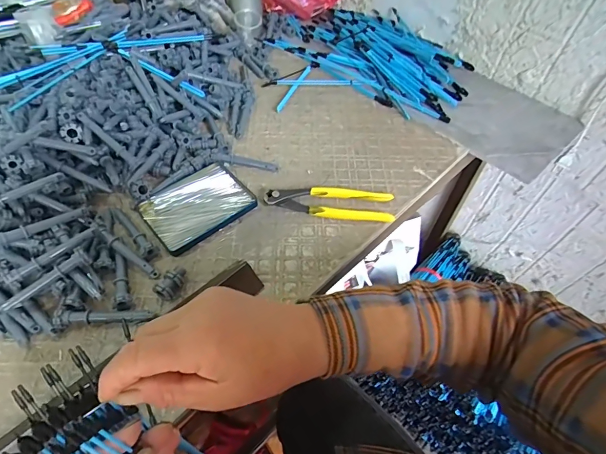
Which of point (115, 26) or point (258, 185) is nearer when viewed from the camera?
point (258, 185)

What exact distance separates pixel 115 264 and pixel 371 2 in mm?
698

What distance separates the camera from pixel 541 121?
58.7 cm

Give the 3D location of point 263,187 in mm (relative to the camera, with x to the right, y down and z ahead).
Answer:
(-54, -54, 512)

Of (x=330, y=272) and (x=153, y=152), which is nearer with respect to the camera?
(x=330, y=272)

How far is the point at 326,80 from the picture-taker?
2.219ft

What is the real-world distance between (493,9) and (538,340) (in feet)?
1.88

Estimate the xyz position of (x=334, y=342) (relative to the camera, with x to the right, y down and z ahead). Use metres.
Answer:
(0.020, 0.076, 0.246)

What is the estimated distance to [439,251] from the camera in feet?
2.86

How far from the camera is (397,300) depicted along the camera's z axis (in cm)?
28.2

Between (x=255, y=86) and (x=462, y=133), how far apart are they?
0.35 m

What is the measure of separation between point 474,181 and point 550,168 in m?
0.16

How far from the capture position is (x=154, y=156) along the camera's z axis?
49.9 cm

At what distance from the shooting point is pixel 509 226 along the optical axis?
80.1cm

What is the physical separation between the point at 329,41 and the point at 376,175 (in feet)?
1.09

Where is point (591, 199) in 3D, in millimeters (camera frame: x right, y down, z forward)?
(492, -47, 638)

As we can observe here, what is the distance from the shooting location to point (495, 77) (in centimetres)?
66.7

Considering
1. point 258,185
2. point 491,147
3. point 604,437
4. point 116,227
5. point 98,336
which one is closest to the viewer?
point 604,437

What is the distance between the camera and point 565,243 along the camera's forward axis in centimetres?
72.2

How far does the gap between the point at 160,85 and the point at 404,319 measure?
489 millimetres

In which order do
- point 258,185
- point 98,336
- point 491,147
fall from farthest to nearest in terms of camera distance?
1. point 491,147
2. point 258,185
3. point 98,336

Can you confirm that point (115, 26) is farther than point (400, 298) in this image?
Yes

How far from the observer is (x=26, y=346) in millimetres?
372
